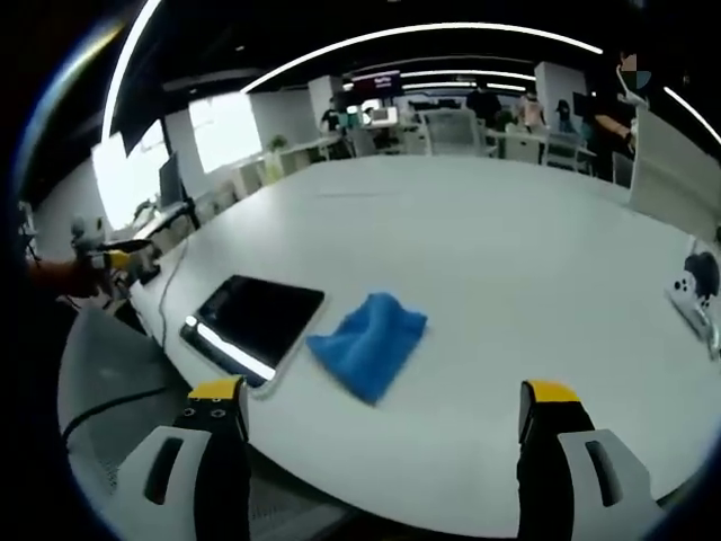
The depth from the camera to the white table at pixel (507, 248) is 33.8 centimetres.
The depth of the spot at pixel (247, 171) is 392.1 centimetres.
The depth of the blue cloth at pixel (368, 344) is 21.3 centimetres.
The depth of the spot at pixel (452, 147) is 162.4 centimetres.
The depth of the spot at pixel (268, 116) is 435.8 centimetres.
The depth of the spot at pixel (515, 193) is 53.3 centimetres.
